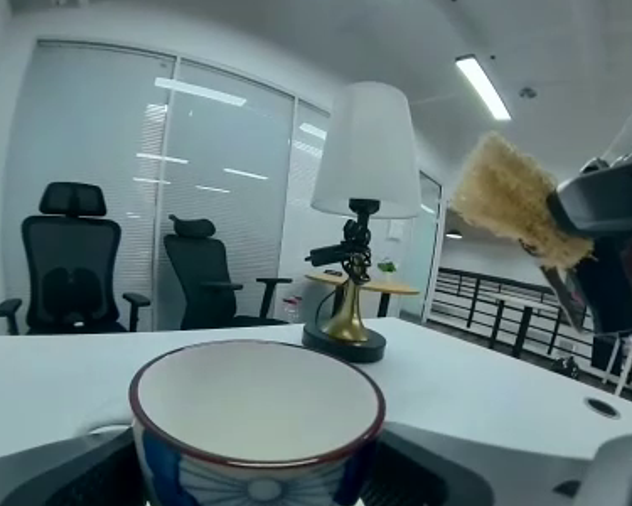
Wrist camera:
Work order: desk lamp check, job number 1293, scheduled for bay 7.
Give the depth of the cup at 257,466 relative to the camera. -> around 49 mm
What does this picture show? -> It shows an office-like room where a decorated bowl is held near the camera and a tan spongy item is held up at the right, with a white-shaded lamp on the table.
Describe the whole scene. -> A gripper holds a bowl close to the camera above a white table, with a lamp standing on the table behind it. A second gripper on the right holds a tan, sponge-like piece. Two black office chairs stand in front of a glass wall, and the ceiling has bright lights.
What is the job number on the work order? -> 1293
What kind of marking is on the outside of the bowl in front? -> A blue floral-looking pattern
